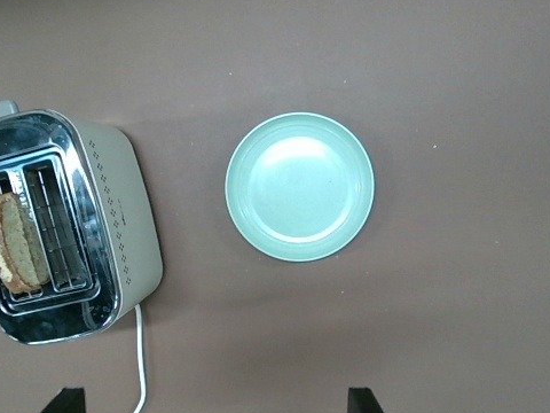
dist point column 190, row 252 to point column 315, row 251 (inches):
7.1
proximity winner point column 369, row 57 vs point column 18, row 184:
point column 18, row 184
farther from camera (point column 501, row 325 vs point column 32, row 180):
point column 501, row 325
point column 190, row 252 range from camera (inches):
25.0
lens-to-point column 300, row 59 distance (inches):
24.1
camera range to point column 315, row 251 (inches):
24.1
